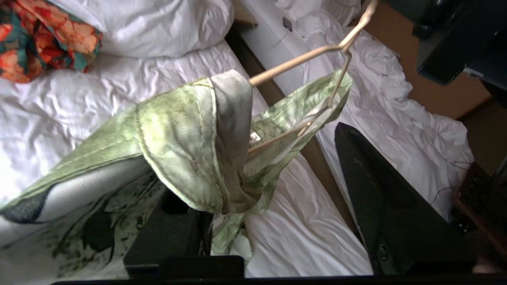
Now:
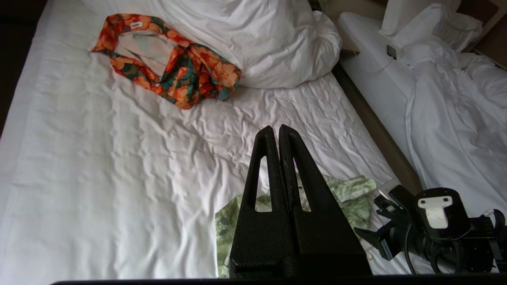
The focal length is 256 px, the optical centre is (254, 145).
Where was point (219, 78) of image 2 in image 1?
[69, 42]
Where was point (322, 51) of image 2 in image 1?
[209, 16]
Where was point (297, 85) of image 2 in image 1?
[184, 54]
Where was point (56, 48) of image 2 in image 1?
out of view
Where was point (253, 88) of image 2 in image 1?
[127, 57]
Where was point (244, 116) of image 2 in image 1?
[115, 90]
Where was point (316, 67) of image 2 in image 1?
[203, 33]
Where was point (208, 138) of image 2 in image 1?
[61, 118]
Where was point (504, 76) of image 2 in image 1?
[377, 46]
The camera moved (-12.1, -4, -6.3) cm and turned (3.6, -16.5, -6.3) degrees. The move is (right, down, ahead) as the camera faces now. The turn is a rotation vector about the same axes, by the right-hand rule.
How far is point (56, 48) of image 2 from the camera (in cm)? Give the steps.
In image 1: out of view, so can't triangulate
Depth: about 74.9 cm
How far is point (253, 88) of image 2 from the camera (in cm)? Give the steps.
In image 1: (127, 57)
Lens distortion: small
With the camera's turn undone = (127, 57) rotated by (-3.6, 16.5, 6.3) degrees = (219, 73)
Shift in x = 219 - 253 = -34 px
Pixels from centre = 219 - 254 = -35 px
Depth = (focal length * move right - pixels from centre * move ahead) / shift = (256 * (-12.1) - (-35) * (-6.3)) / (-34) = (-3097.6 - 220.5) / (-34) = -3318.1 / (-34) = 97.6 cm
